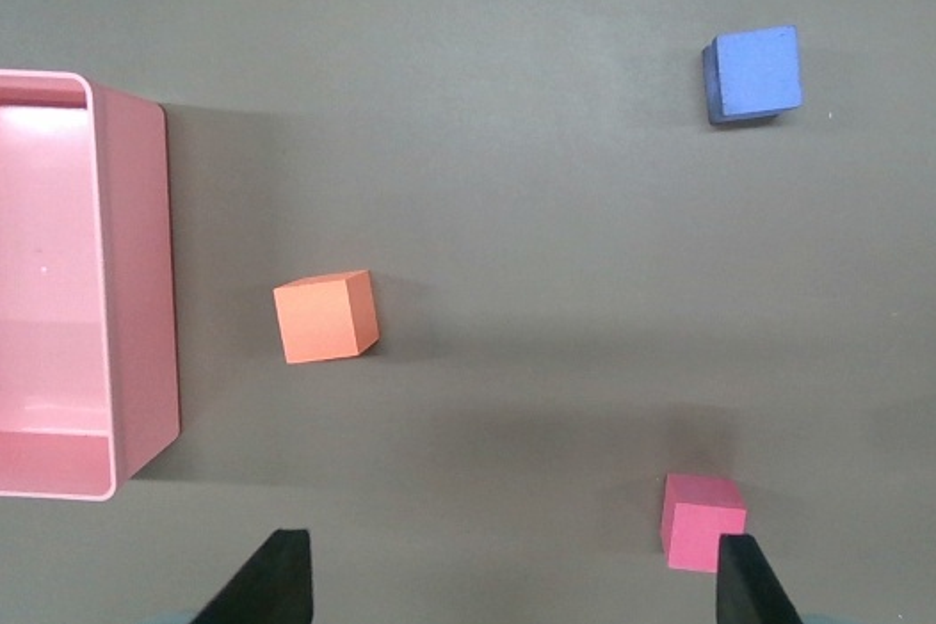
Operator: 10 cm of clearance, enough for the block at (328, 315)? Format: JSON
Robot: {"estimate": true}
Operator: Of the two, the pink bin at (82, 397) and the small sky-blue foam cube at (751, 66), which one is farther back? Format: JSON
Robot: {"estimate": "pink bin"}
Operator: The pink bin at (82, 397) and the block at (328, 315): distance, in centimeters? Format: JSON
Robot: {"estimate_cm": 28}
